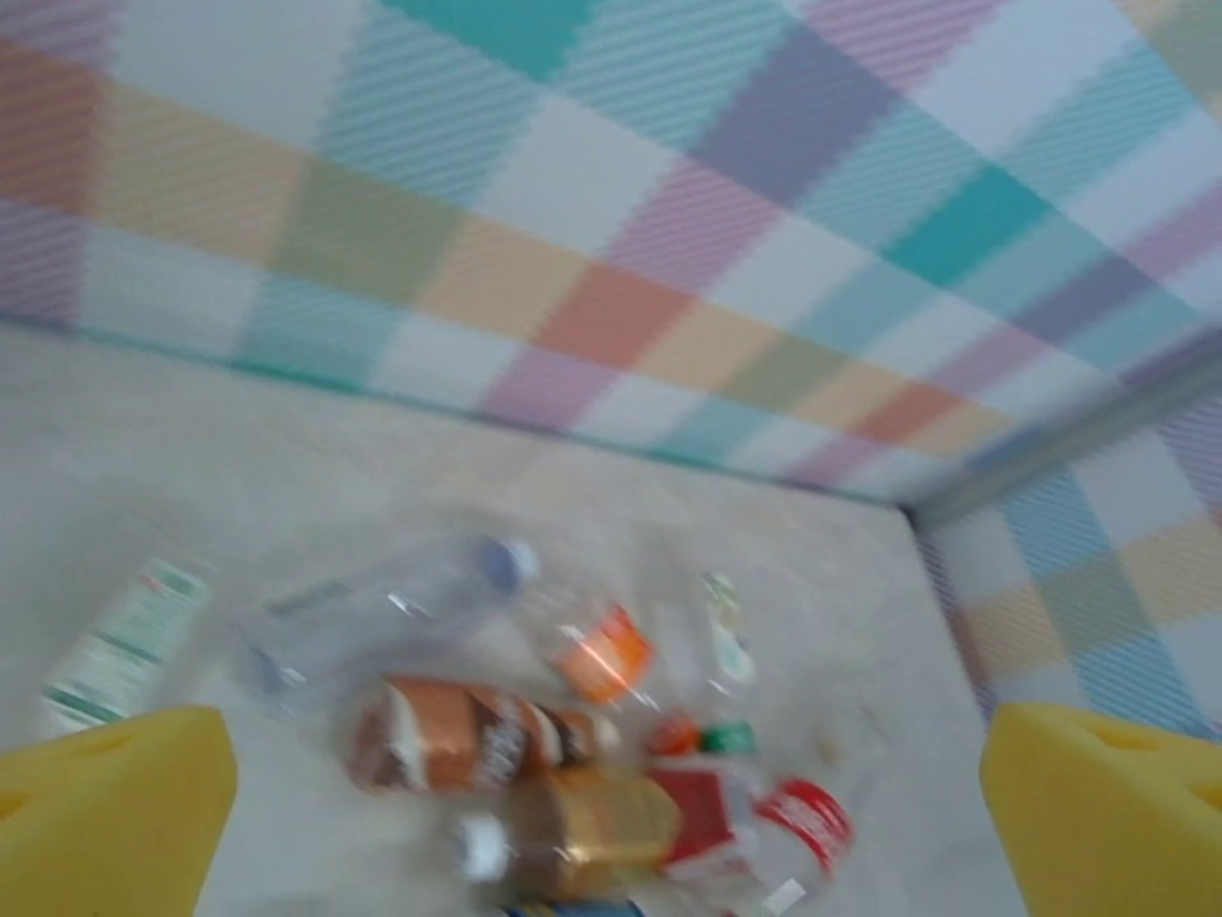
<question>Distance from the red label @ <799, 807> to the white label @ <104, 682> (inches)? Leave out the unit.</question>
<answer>16.2</answer>
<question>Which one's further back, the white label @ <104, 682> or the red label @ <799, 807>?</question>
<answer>red label</answer>
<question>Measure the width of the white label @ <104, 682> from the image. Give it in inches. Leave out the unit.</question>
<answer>1.3</answer>
